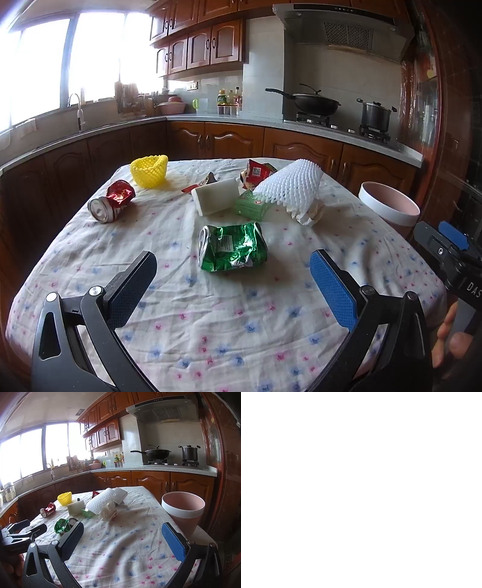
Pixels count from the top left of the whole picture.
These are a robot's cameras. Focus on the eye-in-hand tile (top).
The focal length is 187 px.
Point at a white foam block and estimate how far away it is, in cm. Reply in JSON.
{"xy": [215, 199], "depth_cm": 31.1}
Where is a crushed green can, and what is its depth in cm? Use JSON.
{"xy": [232, 248], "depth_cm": 22.0}
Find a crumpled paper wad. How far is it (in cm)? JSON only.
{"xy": [309, 213], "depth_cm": 27.4}
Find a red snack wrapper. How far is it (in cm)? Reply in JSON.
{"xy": [256, 175], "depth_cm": 36.8}
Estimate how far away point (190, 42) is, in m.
1.263
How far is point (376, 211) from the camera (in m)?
0.337
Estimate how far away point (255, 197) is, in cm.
32.5
